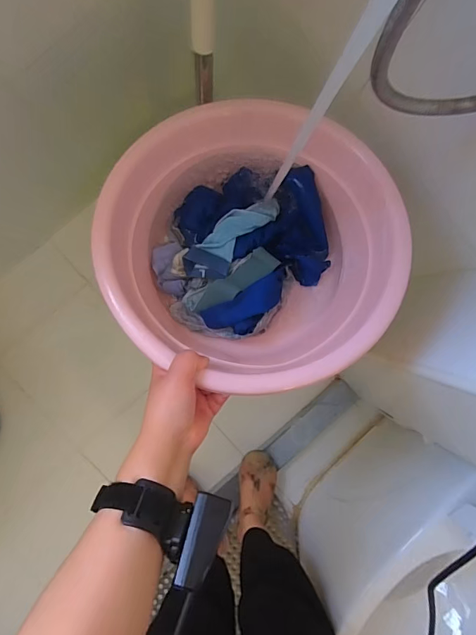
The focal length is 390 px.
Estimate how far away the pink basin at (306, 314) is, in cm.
46.2
